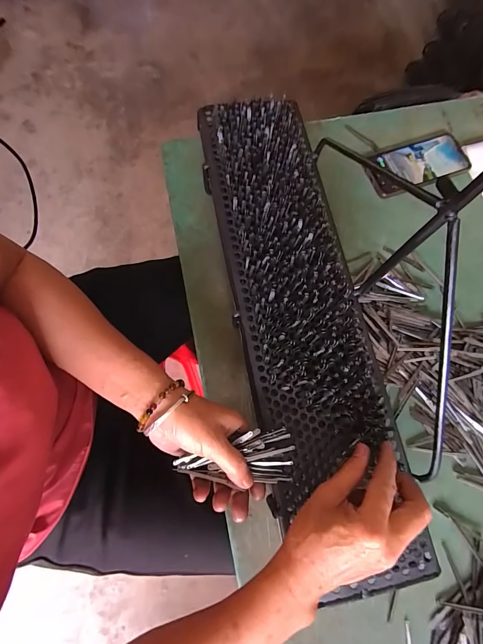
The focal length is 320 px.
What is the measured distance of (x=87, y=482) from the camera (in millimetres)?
397

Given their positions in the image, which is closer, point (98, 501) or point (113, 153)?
point (98, 501)

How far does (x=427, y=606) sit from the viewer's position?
348mm

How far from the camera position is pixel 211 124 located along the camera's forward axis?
462 millimetres

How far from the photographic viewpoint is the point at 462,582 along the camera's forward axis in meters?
0.355

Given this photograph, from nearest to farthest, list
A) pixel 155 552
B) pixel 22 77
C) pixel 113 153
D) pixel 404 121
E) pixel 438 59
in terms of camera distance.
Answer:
pixel 155 552 < pixel 404 121 < pixel 438 59 < pixel 113 153 < pixel 22 77

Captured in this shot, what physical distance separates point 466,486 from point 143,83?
175.6 cm

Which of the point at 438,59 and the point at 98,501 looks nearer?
the point at 98,501

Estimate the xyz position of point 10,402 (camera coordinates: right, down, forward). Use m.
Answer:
(-0.174, 0.061, 0.237)

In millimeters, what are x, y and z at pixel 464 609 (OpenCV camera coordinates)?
(244, 315, 341)

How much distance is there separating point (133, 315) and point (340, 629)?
0.487 m

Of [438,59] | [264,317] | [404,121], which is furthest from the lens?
[438,59]

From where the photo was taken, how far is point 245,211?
391 millimetres

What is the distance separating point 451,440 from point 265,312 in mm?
283

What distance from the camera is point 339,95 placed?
4.674 ft

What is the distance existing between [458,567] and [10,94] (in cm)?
204.1

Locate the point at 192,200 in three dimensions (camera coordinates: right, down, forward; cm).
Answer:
(-7.4, -18.4, 48.5)

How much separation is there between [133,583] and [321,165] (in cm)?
112.0

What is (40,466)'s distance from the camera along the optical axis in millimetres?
257

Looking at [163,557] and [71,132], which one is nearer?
[163,557]

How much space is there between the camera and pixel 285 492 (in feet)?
1.078

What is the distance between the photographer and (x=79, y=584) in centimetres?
85.5

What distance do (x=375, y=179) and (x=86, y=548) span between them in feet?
2.143
